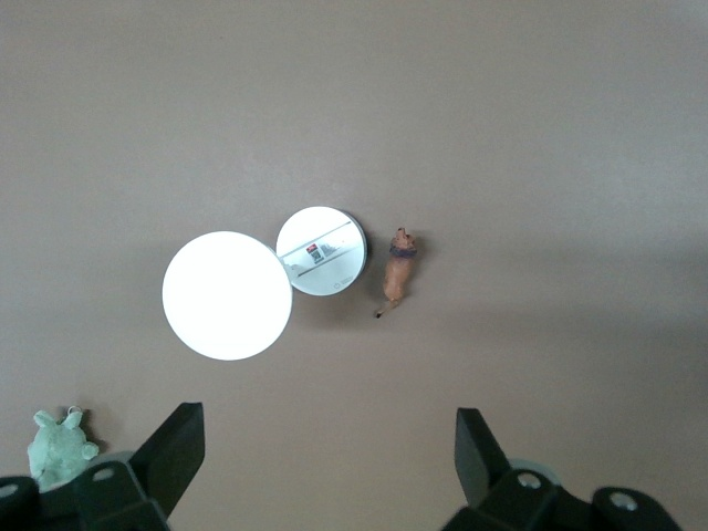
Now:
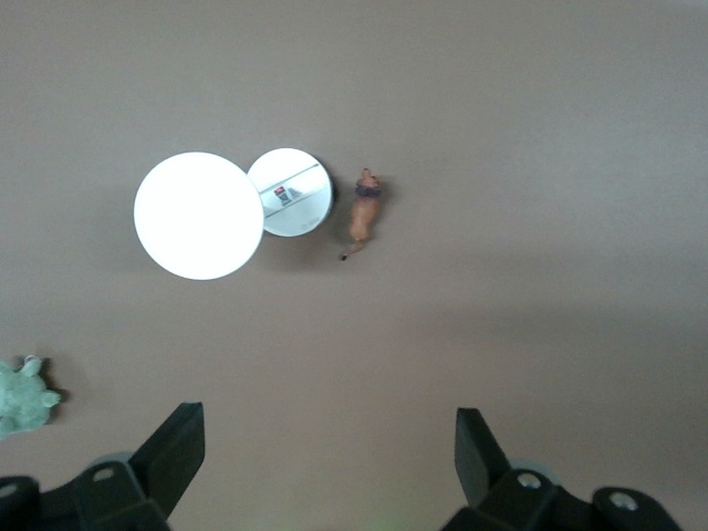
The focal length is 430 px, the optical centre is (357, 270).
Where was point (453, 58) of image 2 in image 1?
[491, 107]
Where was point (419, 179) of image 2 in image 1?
[457, 234]
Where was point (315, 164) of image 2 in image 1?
[348, 221]
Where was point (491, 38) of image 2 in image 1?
[533, 85]
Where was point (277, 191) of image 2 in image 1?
[309, 249]
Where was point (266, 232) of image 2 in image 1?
[298, 292]
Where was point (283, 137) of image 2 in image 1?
[316, 193]
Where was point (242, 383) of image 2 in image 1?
[275, 441]
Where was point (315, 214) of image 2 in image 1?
[348, 273]
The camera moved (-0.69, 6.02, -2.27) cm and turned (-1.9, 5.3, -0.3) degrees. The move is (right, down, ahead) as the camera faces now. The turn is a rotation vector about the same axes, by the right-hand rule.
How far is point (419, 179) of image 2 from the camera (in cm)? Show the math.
Same point in image 1: (457, 234)
Lens distortion: small
Corrected for the turn = (457, 234) rotated by (1.9, -5.3, 0.3) degrees = (416, 221)
Disparity in y = 221 − 179 = 42 px
Pixels from centre = 221 − 270 = -49 px
Depth = (focal length × move down − pixels from centre × move ahead) ÷ disparity = (430 × 6.02 − (-49) × (-2.27)) ÷ 42 = (2588.6 − 111.23) ÷ 42 = 2477.37 ÷ 42 = 59.0 cm
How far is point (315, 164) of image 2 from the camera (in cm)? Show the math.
Same point in image 1: (348, 221)
Lens distortion: small
Corrected for the turn = (348, 221) rotated by (1.9, -5.3, 0.3) degrees = (308, 206)
Disparity in y = 206 − 164 = 42 px
Pixels from centre = 206 − 270 = -64 px
Depth = (focal length × move down − pixels from centre × move ahead) ÷ disparity = (430 × 6.02 − (-64) × (-2.27)) ÷ 42 = (2588.6 − 145.28) ÷ 42 = 2443.32 ÷ 42 = 58.2 cm
